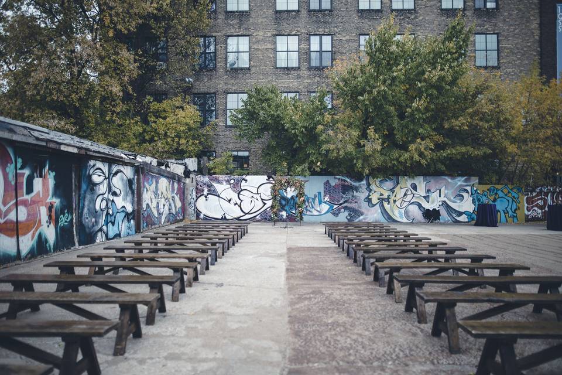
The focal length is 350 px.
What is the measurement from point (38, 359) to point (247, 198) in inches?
702

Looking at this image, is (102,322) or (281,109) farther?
(281,109)

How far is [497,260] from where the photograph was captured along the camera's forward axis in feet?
26.6

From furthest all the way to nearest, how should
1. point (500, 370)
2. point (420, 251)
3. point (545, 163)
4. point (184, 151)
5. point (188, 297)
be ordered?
1. point (184, 151)
2. point (545, 163)
3. point (420, 251)
4. point (188, 297)
5. point (500, 370)

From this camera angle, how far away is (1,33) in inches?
776

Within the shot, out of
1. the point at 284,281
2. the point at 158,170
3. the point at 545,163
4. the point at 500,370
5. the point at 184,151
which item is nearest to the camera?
the point at 500,370

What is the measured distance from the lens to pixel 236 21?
2586cm

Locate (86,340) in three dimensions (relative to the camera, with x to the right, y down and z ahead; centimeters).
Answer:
(-152, 120, 274)

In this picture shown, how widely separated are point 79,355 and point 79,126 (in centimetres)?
2228

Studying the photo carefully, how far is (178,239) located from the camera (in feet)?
29.2

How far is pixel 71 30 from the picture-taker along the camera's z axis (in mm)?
20906

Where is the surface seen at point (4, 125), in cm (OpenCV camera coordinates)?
(-578, -129, 730)

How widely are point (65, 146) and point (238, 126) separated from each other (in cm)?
1399

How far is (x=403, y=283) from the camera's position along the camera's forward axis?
15.2 ft

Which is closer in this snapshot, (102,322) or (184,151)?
(102,322)

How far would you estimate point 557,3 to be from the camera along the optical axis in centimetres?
2384

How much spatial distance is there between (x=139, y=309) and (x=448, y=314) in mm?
3801

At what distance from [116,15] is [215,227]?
16.9 m

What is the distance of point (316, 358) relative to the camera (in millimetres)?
3248

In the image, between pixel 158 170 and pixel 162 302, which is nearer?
pixel 162 302

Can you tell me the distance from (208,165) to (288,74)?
883 centimetres

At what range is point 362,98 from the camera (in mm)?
17953

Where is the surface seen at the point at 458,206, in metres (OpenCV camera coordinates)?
(10.26, 1.10, 20.17)
